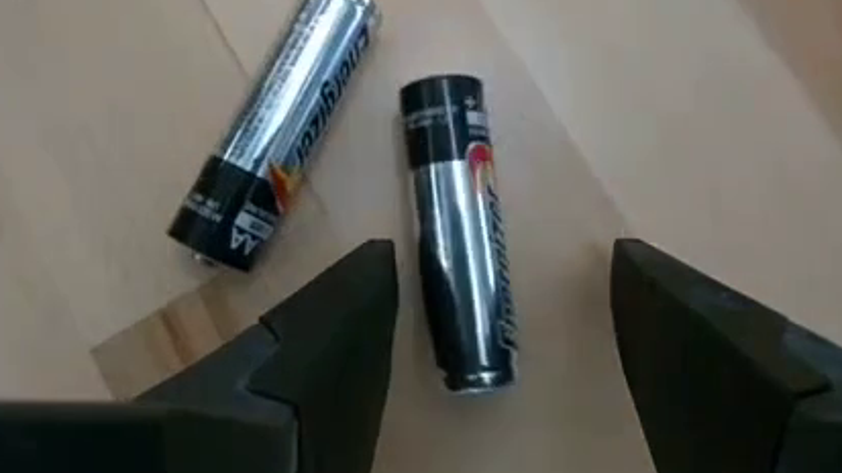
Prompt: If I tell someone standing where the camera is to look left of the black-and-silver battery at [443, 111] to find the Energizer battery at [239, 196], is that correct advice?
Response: yes

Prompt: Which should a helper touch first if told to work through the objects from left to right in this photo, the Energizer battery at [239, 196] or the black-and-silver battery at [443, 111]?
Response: the Energizer battery

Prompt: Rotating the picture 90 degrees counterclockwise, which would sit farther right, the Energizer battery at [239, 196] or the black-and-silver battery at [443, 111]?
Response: the Energizer battery

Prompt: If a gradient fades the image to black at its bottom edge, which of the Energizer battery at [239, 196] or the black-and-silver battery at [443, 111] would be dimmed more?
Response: the Energizer battery

